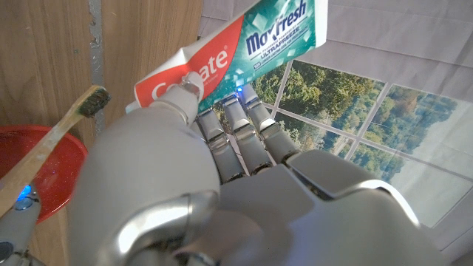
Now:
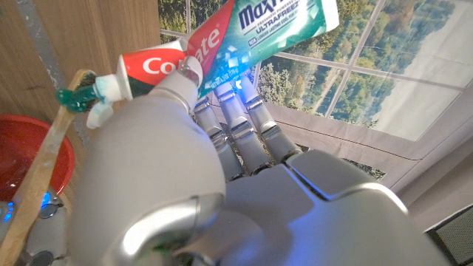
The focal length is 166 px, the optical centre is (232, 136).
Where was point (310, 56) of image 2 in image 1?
[320, 122]
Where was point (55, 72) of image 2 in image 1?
hidden
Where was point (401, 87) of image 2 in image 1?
[411, 167]
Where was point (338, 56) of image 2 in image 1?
[346, 126]
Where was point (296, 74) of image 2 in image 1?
[306, 135]
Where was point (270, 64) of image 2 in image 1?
[282, 121]
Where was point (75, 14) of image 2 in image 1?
[129, 58]
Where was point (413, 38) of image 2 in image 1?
[418, 123]
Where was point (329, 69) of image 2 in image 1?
[338, 136]
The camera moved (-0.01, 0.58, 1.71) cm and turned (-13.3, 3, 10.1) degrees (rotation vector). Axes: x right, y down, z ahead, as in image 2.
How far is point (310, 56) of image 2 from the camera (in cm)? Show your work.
In image 1: (320, 122)
Lens distortion: small, but non-square pixels can throw off triangulation
Depth ≈ 37.1 cm
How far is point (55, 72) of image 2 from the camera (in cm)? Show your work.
In image 1: hidden, so can't triangulate
Depth ≈ 27.0 cm
